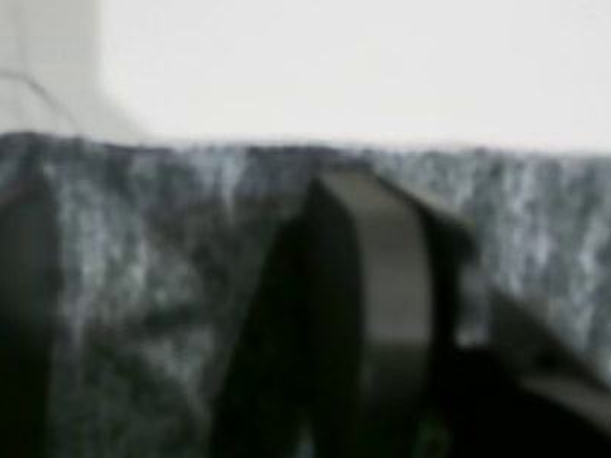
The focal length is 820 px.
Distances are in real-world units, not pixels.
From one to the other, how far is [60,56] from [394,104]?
0.05 m

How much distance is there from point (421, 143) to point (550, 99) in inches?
0.75

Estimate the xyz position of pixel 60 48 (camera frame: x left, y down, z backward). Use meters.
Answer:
(0.036, -0.026, -0.119)

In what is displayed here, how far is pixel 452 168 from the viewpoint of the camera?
0.12 m

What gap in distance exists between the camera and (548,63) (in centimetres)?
12.3

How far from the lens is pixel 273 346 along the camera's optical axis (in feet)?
0.37

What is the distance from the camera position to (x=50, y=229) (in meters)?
0.10

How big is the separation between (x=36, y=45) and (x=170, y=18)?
0.02 meters

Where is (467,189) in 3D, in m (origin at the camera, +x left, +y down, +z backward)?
(-0.022, -0.005, -0.120)

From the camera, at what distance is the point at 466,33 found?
123 millimetres

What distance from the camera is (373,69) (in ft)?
0.40

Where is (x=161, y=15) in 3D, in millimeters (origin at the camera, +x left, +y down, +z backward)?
(21, -31, -120)

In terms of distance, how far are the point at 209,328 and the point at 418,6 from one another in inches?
2.16

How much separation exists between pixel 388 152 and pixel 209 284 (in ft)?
0.10

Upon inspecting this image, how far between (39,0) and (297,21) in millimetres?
38

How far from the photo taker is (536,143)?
0.12 metres

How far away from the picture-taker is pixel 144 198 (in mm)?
111

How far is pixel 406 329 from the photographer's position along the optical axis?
0.08 metres
